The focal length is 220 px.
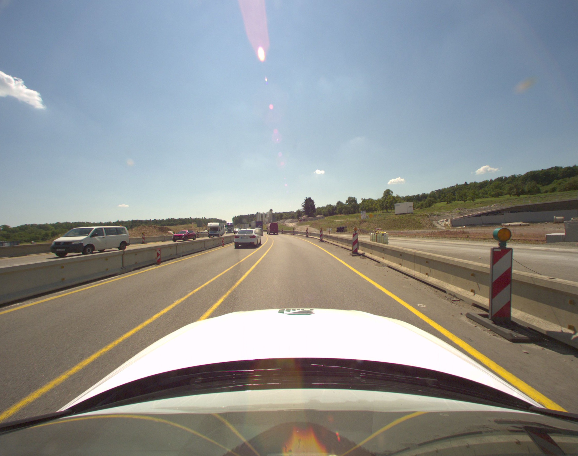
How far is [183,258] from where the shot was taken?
11.1m

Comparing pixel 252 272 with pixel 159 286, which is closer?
pixel 159 286

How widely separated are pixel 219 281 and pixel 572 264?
14158 millimetres

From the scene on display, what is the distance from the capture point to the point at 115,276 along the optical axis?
6.98 meters

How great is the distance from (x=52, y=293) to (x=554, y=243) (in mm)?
28178

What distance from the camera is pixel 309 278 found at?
637cm

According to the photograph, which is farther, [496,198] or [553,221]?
[496,198]

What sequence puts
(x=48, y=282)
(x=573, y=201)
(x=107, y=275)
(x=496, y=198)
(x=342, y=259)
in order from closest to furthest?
(x=48, y=282), (x=107, y=275), (x=342, y=259), (x=573, y=201), (x=496, y=198)

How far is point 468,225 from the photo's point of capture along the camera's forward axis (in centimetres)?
4725

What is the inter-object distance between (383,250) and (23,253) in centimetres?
2435

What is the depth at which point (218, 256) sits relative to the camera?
11790 millimetres

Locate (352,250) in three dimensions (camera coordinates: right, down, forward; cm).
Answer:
(314, 124, 1138)

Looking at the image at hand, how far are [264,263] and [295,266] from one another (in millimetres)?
1585

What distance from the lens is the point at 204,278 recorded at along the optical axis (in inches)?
256

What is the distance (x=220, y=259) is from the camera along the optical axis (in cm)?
1051

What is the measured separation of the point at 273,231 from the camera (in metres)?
47.5

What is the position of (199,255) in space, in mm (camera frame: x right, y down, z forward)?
(-5234, 1615, 12108)

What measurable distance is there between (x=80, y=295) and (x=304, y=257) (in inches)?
319

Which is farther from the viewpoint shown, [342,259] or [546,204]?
[546,204]

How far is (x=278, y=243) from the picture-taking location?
814 inches

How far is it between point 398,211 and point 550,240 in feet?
143

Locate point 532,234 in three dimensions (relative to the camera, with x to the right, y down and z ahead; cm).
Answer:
(2886, 91, 2606)

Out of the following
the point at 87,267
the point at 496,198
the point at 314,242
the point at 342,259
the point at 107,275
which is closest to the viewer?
the point at 87,267
